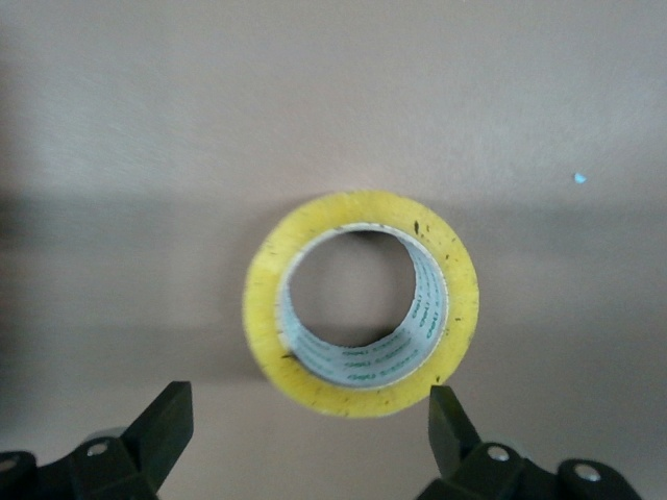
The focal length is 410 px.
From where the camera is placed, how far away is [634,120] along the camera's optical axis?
0.225 meters

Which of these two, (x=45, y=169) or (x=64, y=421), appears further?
(x=64, y=421)

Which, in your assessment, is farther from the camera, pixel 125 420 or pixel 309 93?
pixel 125 420

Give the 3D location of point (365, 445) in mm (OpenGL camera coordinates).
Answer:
(18, -118, -249)

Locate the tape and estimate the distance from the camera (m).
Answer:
(261, 307), 0.184 m

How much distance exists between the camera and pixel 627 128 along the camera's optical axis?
226mm

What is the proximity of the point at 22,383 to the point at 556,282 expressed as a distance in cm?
31.6

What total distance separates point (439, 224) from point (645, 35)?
6.47 inches

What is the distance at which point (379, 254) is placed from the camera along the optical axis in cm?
23.0

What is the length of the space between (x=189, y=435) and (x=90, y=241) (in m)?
0.130

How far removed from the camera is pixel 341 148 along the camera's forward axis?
0.219m

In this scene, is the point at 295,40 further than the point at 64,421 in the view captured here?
No

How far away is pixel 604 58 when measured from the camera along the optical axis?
21.9cm

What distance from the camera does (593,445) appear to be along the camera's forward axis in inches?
10.15

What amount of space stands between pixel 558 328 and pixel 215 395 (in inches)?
8.26

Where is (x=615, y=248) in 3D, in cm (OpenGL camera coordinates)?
(16.5, 0.4, -23.7)

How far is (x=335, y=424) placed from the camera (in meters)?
0.246

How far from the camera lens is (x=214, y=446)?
24.4cm
